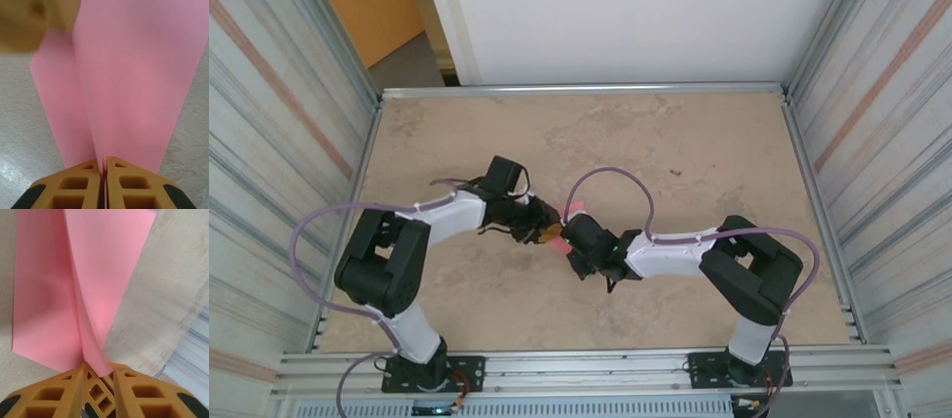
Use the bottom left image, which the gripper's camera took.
How far is it, along the gripper's heading, from the fingertips to the pink paper at (x=88, y=274)? Roughly is fine.
2 in
In the end effector's frame, what is the left/right and up/down move toward the pink paper at (x=88, y=274)? Roughly is fine.
0 in left; 2 in up
